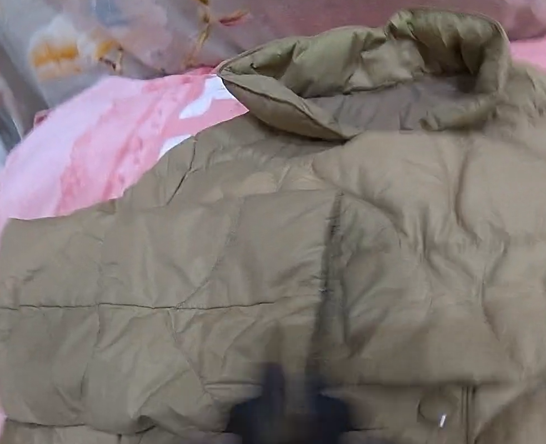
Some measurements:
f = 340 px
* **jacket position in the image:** x=398, y=277
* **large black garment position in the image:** Large black garment not found.
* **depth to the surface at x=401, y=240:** 15.8 centimeters.
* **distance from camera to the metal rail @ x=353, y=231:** Metal rail not found.
